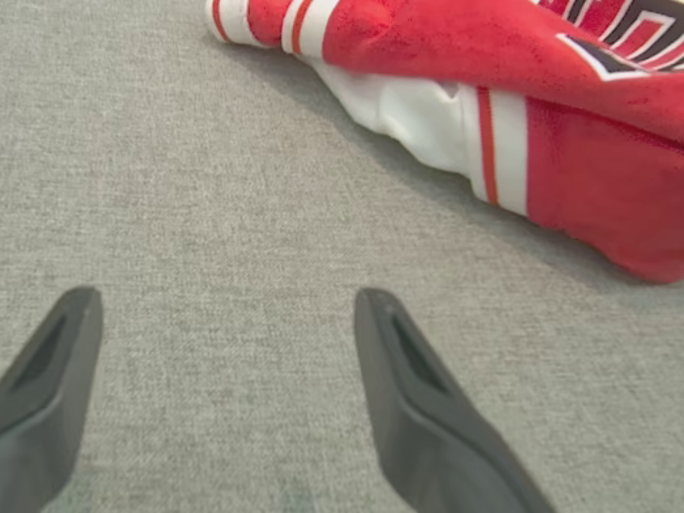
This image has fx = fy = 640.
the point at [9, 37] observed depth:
22.0 centimetres
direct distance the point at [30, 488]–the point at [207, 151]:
14.6 centimetres
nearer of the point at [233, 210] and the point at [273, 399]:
The point at [273, 399]
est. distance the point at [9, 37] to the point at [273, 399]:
17.4 centimetres
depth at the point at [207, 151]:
20.3 centimetres
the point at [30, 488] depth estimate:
7.1 centimetres
